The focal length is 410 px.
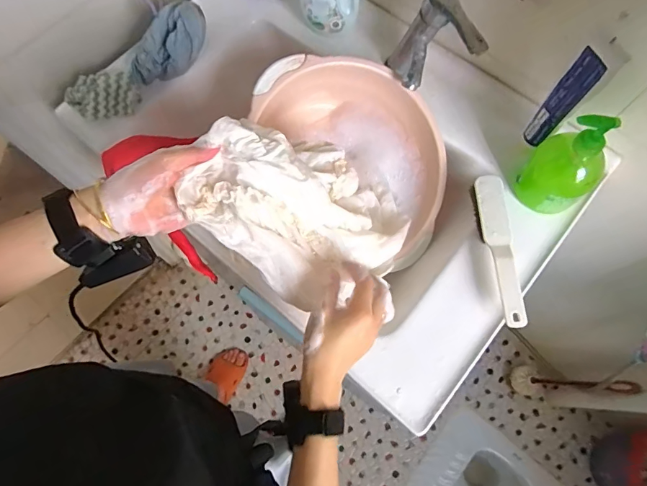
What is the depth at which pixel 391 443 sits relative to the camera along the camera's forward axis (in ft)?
3.978

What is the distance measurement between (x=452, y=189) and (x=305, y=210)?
29.6 centimetres

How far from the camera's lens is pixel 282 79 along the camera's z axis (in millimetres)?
555

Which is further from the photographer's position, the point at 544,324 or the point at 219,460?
the point at 544,324

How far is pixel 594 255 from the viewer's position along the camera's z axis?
0.766 m

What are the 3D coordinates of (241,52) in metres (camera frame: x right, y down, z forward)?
(-0.142, -0.329, 0.718)

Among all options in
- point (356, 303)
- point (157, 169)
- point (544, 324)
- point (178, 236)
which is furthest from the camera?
point (544, 324)

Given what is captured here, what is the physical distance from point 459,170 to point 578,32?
222 millimetres

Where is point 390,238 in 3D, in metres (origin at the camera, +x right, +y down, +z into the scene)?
(0.091, -0.006, 0.568)

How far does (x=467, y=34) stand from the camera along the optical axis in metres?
0.527

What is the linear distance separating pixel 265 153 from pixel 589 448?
1321 millimetres

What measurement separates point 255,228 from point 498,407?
1133 mm

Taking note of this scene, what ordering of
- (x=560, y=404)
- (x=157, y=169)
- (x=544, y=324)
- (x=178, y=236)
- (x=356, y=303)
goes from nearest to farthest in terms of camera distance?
(x=157, y=169)
(x=356, y=303)
(x=178, y=236)
(x=544, y=324)
(x=560, y=404)

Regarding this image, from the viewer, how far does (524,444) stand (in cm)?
120.7

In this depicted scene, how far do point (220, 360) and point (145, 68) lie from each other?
35.14 inches

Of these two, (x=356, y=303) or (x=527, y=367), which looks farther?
(x=527, y=367)

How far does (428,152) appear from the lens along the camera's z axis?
0.650 meters

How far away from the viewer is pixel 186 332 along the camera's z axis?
1.323 m

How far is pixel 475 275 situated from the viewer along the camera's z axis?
0.546 m

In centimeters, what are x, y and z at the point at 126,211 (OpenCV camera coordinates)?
(-17.6, -2.8, 37.1)

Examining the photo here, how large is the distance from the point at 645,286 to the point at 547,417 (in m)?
0.650

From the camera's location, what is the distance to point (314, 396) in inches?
15.27
